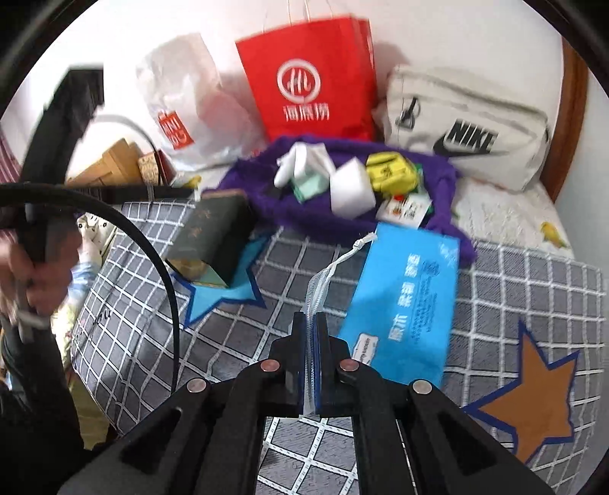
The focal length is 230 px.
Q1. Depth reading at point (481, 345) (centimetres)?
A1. 17.9 cm

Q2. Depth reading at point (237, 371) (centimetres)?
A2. 21.3 cm

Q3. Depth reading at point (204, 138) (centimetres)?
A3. 40.4 cm

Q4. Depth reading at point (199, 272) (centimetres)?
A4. 26.3 cm

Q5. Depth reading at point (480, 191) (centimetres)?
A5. 30.9 cm

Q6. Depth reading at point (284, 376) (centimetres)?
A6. 7.6 cm

